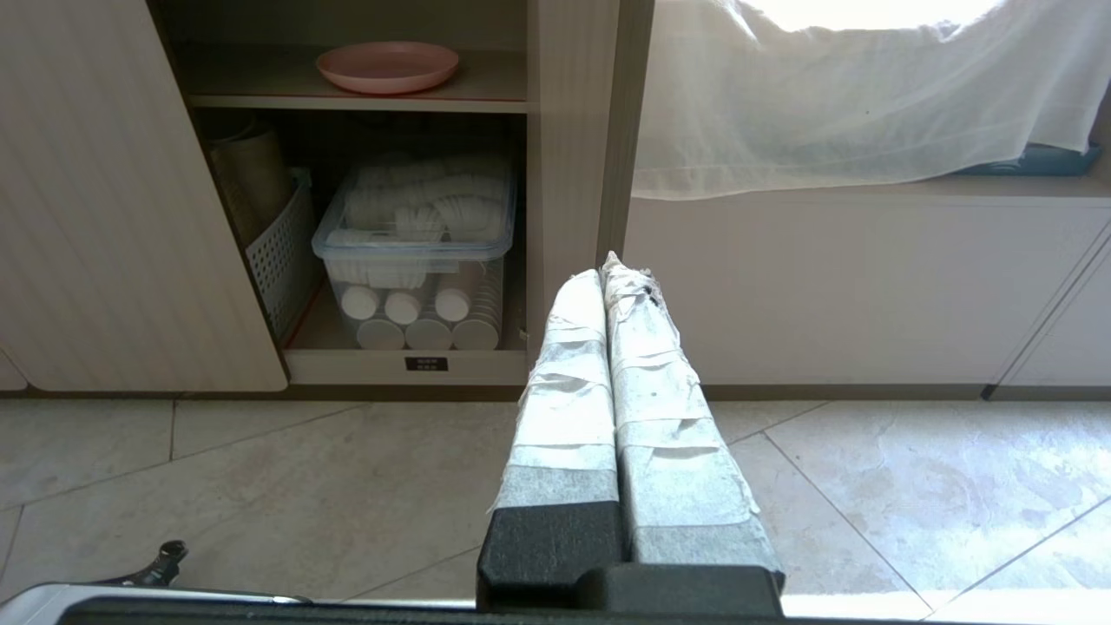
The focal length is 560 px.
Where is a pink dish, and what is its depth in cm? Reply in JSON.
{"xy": [387, 59], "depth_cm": 86.5}
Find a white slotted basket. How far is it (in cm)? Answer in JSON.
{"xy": [283, 261], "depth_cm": 96.1}
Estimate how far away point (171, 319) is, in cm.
83.6
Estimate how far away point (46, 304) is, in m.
0.809
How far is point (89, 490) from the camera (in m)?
0.836
